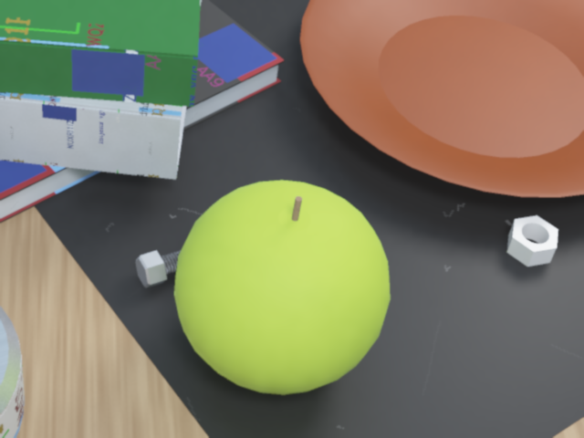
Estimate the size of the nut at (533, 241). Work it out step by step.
True span ~ 2.1 cm
Edge pixels: (508, 238), (556, 244)
Span in the image = sqrt((556 - 508)**2 + (244 - 238)**2) = 48 px
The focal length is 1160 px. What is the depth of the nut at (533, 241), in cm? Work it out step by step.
Depth = focal length * true span / span in the image = 1160 * 2.1 / 48 = 50.8 cm
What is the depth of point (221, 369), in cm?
41.5
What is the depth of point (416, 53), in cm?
59.2
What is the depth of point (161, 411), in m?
0.43
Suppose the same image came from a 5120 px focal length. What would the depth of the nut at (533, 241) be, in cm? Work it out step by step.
Depth = focal length * true span / span in the image = 5120 * 2.1 / 48 = 224.0 cm
